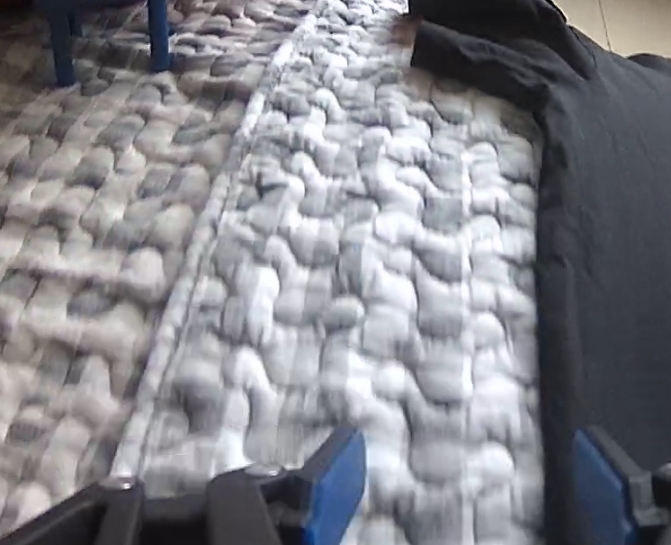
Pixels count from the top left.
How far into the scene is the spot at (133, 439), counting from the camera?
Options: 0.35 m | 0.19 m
0.19 m

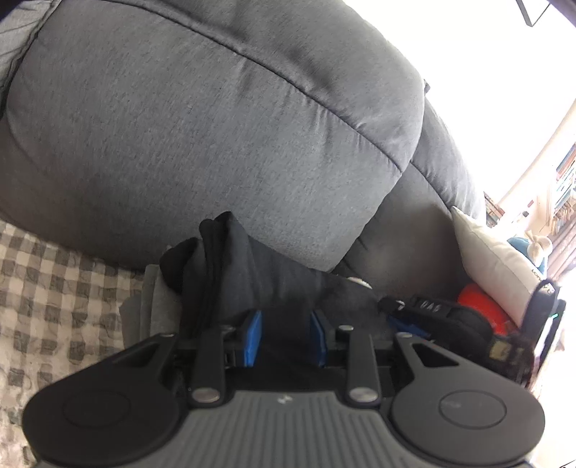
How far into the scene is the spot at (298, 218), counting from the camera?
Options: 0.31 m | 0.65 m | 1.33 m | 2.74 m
0.31 m

